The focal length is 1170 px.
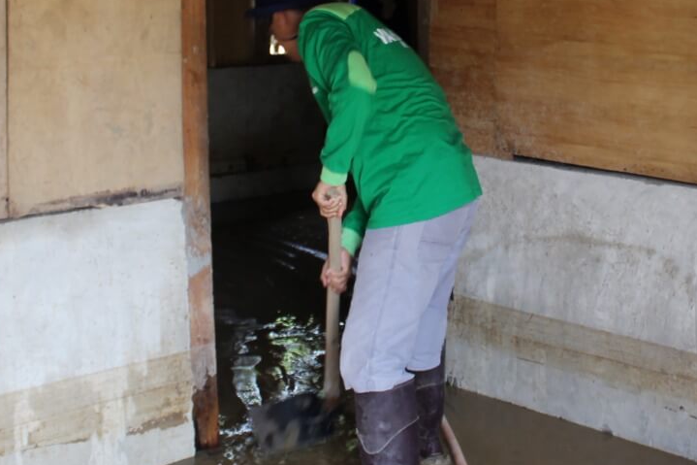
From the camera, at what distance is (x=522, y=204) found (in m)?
4.75

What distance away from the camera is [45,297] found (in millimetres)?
3971

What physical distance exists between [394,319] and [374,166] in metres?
0.50

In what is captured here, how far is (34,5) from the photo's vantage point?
3823 millimetres

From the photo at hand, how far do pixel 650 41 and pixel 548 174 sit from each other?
2.30ft

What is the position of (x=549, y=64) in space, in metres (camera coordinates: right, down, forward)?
(0.80, -0.67, 4.59)

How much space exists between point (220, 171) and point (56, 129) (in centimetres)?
484

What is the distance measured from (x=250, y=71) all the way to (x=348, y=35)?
5362 millimetres

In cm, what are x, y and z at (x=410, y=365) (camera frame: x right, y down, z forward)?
(22, 47, 418)

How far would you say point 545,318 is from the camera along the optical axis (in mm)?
4723

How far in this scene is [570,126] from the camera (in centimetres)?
456

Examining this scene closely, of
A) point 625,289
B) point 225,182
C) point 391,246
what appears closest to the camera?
point 391,246

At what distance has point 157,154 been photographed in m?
4.19

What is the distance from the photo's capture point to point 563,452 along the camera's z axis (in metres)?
4.40

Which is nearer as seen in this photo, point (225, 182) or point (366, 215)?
point (366, 215)

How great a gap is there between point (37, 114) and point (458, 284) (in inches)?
77.7

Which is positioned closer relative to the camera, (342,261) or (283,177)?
(342,261)

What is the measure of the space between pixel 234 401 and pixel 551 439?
1.33m

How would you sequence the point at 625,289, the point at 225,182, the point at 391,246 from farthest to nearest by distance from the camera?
the point at 225,182, the point at 625,289, the point at 391,246

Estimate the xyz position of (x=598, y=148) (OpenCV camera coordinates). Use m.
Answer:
(0.97, -0.33, 4.48)

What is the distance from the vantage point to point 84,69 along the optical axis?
13.0 feet

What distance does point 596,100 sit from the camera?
4.45 meters

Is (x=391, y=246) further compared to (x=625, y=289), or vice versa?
(x=625, y=289)
